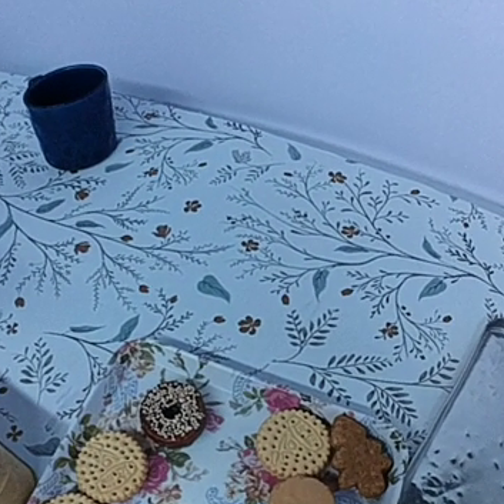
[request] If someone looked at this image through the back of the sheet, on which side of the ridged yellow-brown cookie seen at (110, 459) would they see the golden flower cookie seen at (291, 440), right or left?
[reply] Left.
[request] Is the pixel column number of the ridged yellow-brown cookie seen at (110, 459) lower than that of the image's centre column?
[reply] Yes.
